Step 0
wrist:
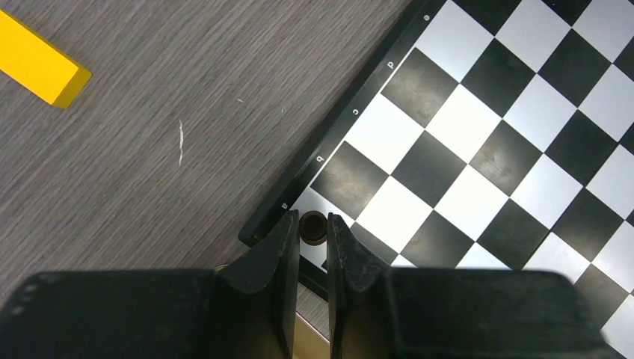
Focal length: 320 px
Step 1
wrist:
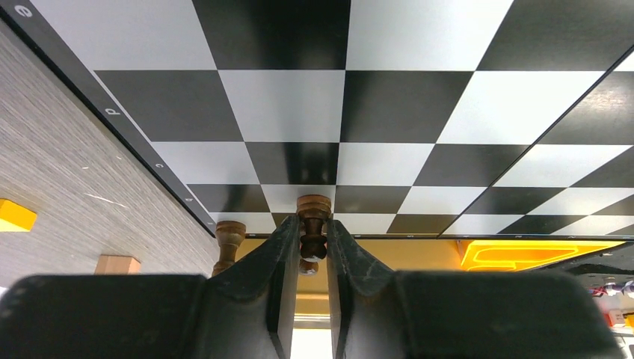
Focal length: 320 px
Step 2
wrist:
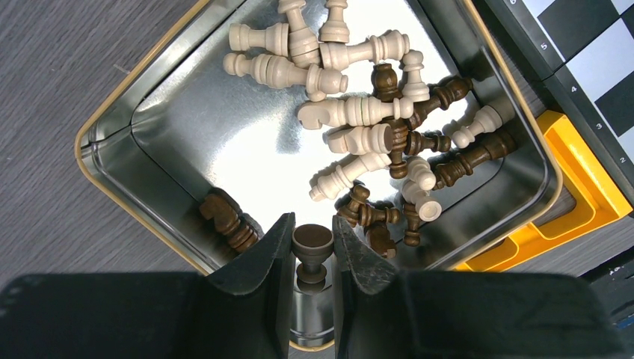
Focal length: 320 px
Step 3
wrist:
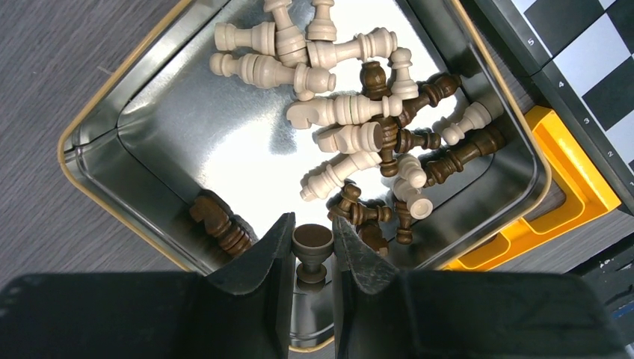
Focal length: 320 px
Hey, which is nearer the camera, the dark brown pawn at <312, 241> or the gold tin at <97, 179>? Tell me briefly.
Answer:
The dark brown pawn, I think.
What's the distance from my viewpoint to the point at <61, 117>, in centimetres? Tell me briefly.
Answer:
Depth: 19.4 centimeters.
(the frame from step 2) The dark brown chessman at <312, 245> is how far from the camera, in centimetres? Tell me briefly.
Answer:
That's 11.6 centimeters.
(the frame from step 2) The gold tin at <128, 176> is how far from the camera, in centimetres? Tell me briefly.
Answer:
I'd estimate 17.7 centimeters.
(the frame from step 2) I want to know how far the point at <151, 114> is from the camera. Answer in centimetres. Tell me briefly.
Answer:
That's 19.6 centimeters.
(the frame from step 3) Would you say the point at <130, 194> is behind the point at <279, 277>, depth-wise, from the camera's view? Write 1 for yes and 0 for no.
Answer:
1
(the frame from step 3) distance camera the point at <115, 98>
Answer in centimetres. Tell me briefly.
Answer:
Estimated at 16.8 centimeters.
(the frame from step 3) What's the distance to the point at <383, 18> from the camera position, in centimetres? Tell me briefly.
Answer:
The point at <383, 18> sits about 18.0 centimeters away.
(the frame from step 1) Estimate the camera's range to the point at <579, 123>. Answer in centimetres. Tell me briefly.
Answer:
9.6 centimeters or so.
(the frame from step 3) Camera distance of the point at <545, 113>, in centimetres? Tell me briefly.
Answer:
19.7 centimeters, roughly.
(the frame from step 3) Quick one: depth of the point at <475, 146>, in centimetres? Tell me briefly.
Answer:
Around 19.8 centimeters.
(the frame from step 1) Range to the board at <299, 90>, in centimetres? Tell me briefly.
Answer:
About 8.6 centimeters from the camera.
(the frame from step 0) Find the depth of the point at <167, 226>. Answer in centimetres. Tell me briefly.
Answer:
The depth is 18.9 centimeters.
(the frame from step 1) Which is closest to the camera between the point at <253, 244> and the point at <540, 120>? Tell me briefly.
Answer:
Going with the point at <540, 120>.
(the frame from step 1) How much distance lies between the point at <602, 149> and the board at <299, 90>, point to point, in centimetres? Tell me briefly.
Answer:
Somewhere around 10.4 centimeters.
